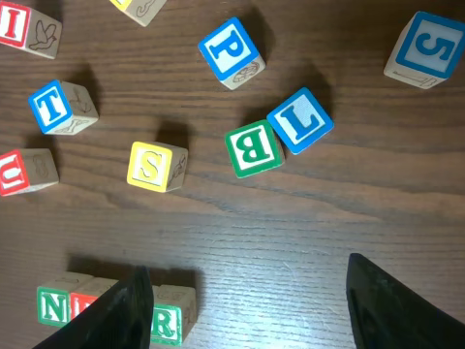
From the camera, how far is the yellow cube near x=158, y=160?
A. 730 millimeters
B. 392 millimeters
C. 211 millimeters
C

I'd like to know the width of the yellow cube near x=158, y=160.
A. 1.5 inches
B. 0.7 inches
A

